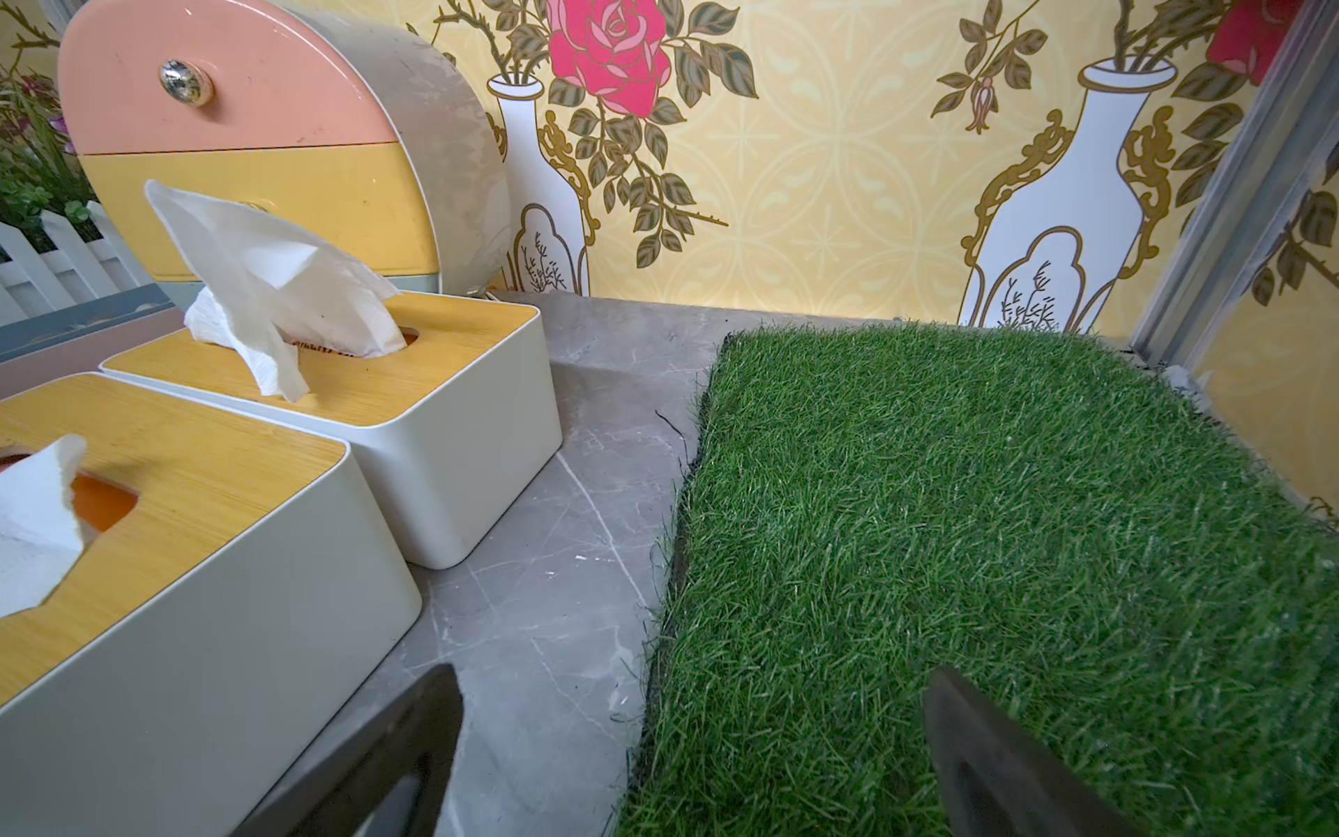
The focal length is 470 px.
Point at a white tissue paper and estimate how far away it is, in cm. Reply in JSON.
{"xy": [286, 291], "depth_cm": 21.4}
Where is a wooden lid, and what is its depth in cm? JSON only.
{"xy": [211, 466], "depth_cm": 18.9}
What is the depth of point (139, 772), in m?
0.144
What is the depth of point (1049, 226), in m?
0.444
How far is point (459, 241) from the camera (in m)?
0.394
